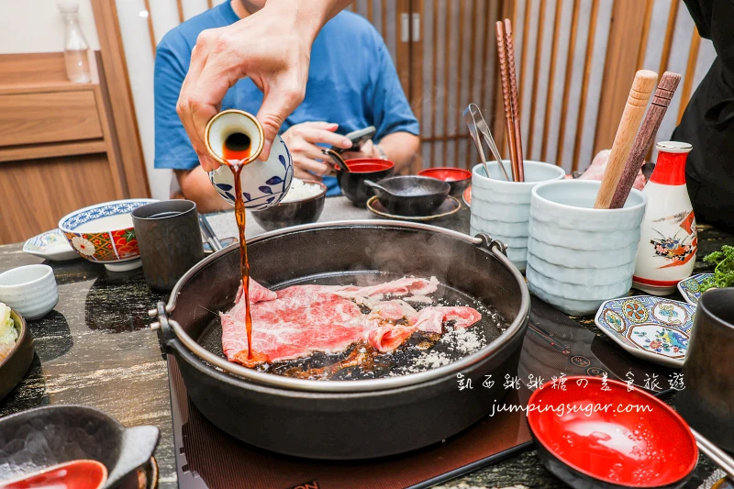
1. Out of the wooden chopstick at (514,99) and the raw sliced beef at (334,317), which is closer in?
The raw sliced beef sits closer.
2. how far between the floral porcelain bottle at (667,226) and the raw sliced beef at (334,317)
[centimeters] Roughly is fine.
It's about 31 centimeters.
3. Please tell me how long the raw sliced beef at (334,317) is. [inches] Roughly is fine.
Roughly 8 inches at its longest.
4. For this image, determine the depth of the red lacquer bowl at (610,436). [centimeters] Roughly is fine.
Roughly 36 centimeters.
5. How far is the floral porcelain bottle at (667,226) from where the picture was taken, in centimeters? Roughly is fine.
It's roughly 51 centimeters from the lens.
